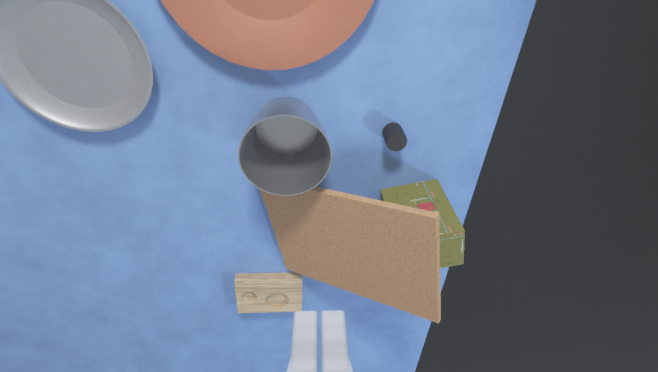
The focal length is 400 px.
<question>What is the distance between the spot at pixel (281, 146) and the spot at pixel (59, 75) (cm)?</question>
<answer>22</answer>
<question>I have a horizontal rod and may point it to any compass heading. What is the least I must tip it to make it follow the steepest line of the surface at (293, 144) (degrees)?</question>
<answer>0</answer>
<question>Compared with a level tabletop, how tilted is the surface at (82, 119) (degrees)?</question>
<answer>27</answer>
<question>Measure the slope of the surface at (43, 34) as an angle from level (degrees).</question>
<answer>0</answer>
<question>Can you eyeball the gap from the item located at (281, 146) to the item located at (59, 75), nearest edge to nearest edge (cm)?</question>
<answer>10</answer>
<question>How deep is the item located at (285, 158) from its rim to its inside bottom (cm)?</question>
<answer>6</answer>
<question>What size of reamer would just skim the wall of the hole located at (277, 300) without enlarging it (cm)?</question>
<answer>3</answer>
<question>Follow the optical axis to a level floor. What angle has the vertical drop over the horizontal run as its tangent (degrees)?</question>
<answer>55</answer>
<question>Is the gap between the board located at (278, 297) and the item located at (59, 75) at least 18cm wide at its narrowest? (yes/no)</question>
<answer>Yes.</answer>
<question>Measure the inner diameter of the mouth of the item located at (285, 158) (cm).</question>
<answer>9</answer>
